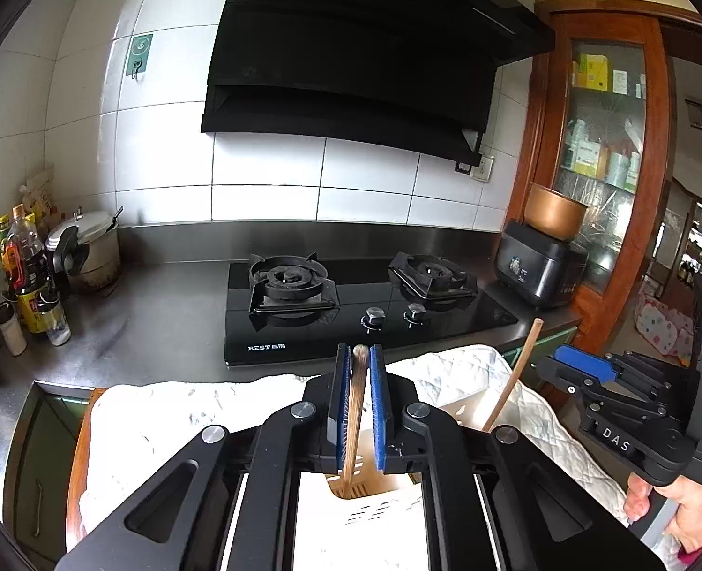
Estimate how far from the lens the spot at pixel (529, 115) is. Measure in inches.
36.3 in

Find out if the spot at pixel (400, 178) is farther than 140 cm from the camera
no

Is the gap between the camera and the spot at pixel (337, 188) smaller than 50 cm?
no

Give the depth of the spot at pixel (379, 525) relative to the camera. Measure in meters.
0.232 m

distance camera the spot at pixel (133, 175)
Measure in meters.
0.628 m

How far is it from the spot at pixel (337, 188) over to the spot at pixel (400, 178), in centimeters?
22.3 cm

